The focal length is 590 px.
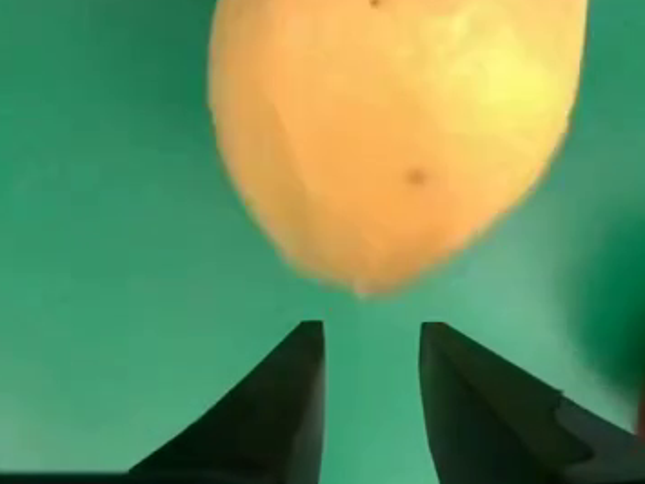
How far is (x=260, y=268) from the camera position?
16.3cm

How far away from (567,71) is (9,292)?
15.6 centimetres

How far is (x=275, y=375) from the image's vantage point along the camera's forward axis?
3.21 inches

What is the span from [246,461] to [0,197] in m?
0.13

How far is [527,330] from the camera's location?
0.17 m

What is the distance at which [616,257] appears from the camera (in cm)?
15.5

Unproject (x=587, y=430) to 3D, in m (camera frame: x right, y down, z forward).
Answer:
(0.030, 0.021, 0.066)

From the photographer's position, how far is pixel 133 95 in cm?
14.2

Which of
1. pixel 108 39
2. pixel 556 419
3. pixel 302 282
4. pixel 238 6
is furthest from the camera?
pixel 302 282

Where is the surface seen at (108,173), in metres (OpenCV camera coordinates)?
(-0.054, -0.017, 0.152)

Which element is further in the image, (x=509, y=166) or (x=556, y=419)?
(x=509, y=166)

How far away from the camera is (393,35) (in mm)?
82

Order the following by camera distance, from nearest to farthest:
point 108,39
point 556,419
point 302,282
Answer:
1. point 556,419
2. point 108,39
3. point 302,282

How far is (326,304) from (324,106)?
88mm

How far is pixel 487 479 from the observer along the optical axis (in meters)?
0.07

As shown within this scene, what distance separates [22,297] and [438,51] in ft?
0.47

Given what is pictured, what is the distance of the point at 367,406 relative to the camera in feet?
0.60

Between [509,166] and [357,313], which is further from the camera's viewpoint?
[357,313]

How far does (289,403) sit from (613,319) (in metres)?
0.12

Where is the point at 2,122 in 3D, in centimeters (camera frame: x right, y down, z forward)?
(-7.9, -2.9, 14.7)

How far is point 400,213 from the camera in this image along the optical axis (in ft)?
0.30

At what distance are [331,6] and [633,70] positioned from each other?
85mm

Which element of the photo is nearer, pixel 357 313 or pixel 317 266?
pixel 317 266
